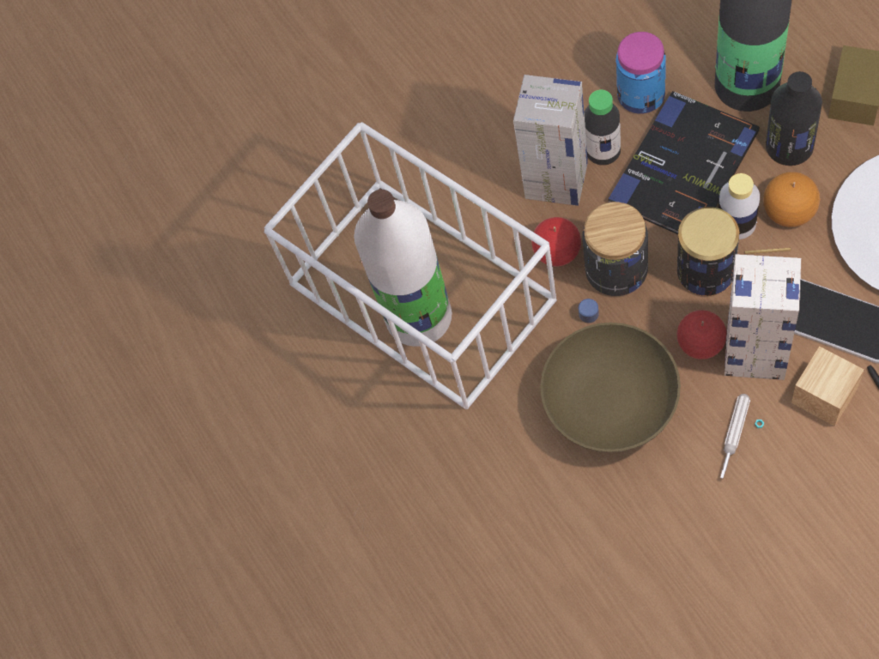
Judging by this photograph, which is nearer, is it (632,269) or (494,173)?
(632,269)

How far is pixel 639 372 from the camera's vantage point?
192.6 centimetres

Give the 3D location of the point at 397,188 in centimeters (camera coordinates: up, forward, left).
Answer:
(19.2, 208.7, 5.8)

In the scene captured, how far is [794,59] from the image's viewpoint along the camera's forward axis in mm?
2091

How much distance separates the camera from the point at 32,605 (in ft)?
6.259

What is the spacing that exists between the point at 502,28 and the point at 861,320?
656 mm

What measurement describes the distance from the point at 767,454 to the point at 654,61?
1.736 feet

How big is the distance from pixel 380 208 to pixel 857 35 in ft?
2.579

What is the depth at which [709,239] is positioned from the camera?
187.4cm

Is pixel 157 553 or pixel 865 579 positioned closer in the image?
pixel 865 579

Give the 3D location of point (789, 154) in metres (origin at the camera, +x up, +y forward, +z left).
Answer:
(0.229, 1.998, -0.456)

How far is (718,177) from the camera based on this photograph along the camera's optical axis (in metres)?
2.019

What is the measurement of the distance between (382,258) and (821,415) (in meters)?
0.573

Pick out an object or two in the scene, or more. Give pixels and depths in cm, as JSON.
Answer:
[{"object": "bottle", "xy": [793, 120], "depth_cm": 192.8}]

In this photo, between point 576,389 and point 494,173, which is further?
point 494,173

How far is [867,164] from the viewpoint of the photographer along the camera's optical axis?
1989mm

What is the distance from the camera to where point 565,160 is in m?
1.938

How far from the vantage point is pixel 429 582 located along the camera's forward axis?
6.089 ft
